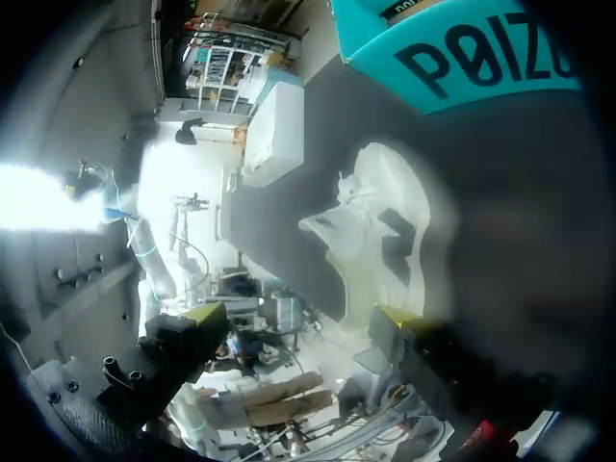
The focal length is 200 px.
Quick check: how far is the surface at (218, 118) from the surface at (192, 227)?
2.80 meters.
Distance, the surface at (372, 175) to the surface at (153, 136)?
5.56 meters.
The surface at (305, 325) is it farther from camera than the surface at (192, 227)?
No.
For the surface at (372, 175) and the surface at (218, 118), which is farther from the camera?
The surface at (218, 118).
